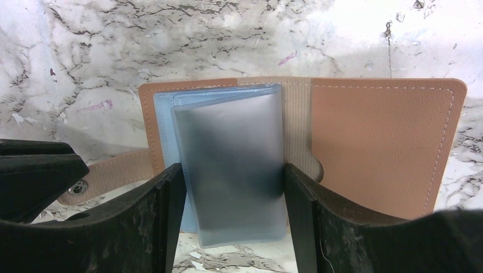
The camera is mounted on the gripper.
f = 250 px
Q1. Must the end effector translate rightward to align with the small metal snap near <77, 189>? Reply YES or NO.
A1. NO

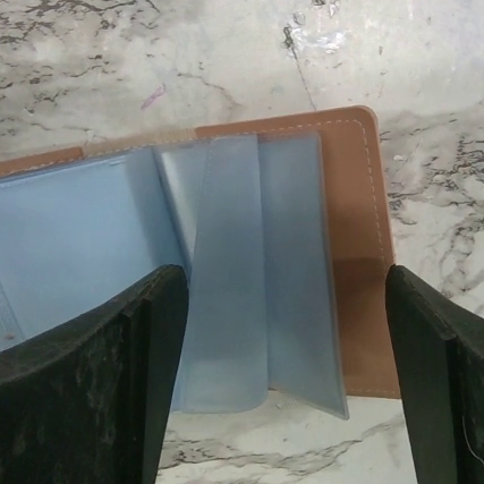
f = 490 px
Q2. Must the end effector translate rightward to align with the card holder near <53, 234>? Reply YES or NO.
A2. NO

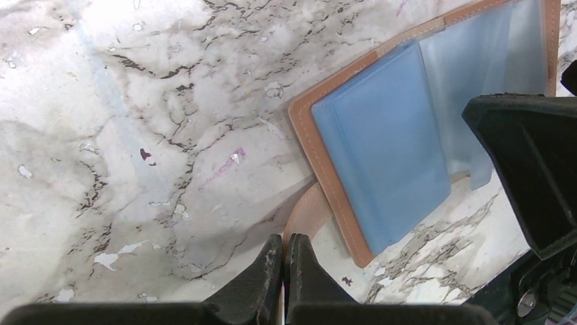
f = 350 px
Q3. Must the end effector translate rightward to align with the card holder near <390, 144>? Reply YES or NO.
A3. YES

